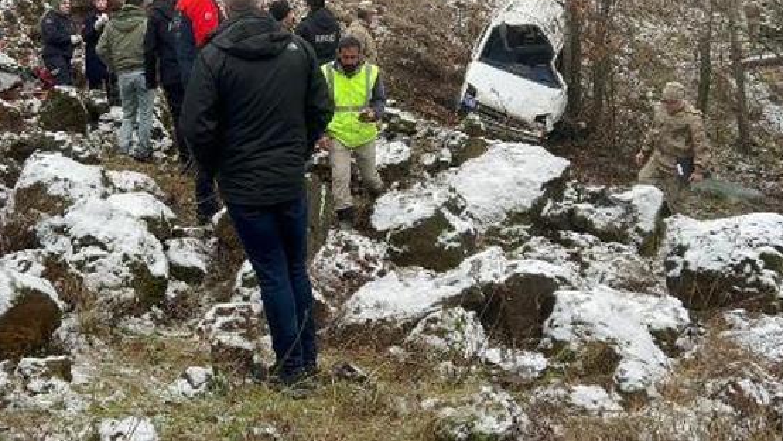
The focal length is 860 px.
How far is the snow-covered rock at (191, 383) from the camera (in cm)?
442.6
